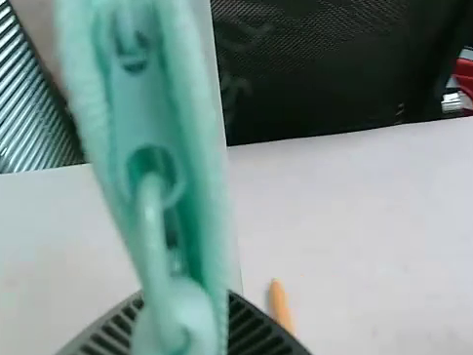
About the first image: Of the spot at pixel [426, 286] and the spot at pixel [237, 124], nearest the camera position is the spot at pixel [426, 286].
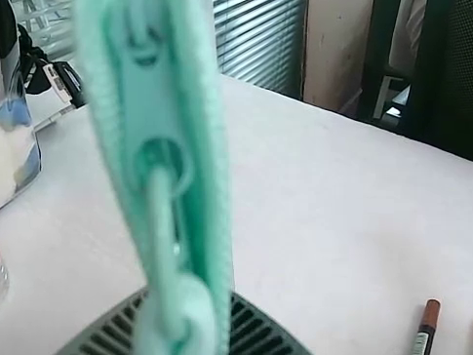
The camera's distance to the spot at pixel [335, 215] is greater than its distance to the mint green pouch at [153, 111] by 12.6 inches.
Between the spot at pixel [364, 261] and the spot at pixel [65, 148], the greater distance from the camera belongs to the spot at pixel [65, 148].
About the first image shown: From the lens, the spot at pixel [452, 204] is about 15.6 inches away.
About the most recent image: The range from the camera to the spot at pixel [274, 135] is 19.1 inches.
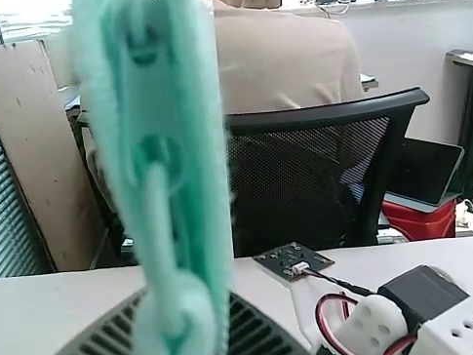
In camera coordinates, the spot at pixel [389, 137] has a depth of 25.3 inches.
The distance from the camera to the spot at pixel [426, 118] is 95.9 inches.
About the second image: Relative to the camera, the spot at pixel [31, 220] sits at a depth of 13.8 inches.
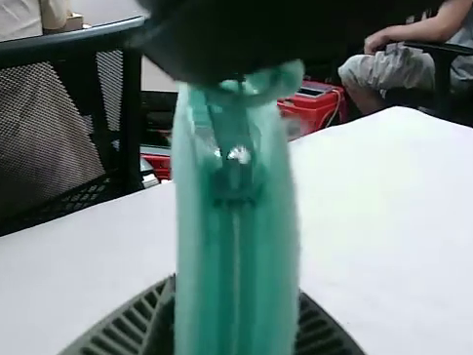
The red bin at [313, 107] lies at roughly 82.1 inches from the camera.
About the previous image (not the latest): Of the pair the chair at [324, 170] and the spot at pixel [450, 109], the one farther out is the spot at pixel [450, 109].
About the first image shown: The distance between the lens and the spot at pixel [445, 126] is 19.1 inches.
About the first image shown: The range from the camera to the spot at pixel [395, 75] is 24.3 inches.
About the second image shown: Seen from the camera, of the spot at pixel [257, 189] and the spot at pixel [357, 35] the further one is the spot at pixel [357, 35].
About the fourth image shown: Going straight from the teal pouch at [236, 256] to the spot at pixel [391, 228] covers 16.0 inches.
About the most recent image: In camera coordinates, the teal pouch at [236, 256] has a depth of 3.2 inches.
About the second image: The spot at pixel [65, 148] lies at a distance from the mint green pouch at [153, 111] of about 15.6 inches.
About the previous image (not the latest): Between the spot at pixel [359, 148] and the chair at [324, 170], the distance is 2.3 inches.
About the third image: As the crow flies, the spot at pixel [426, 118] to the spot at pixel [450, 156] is 43.3 inches.
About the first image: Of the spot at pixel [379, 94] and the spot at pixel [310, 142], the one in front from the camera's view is the spot at pixel [310, 142].
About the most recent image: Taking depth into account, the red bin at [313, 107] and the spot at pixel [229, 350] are 81.3 inches apart.
